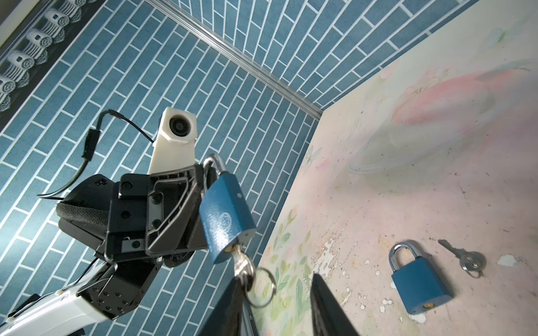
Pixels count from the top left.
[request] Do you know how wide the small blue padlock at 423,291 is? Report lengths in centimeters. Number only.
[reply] 4.5
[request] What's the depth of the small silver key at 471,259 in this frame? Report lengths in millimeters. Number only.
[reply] 185
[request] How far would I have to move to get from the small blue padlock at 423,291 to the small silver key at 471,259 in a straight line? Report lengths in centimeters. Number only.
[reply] 5.4
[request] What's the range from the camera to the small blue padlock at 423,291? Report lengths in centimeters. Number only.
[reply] 19.7
